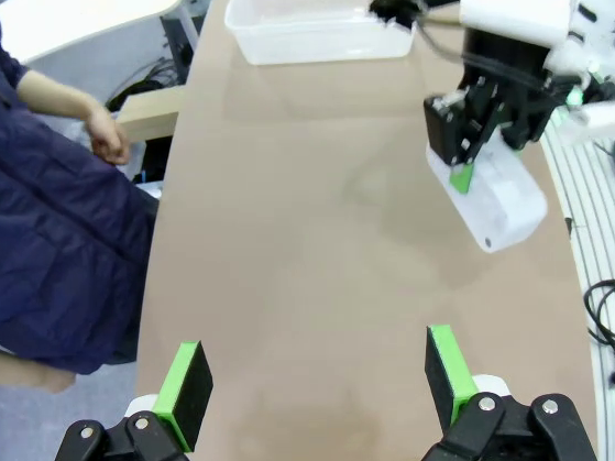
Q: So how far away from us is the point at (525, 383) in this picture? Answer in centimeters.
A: ~41.4 centimeters.
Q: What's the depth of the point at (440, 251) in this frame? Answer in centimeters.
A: ~49.8 centimeters.
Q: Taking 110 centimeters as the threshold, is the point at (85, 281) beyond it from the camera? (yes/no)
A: No.
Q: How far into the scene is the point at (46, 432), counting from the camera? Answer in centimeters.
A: ~127.0 centimeters.
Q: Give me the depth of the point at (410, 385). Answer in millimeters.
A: ~433 millimeters.
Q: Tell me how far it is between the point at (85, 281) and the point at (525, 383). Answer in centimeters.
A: ~59.7 centimeters.
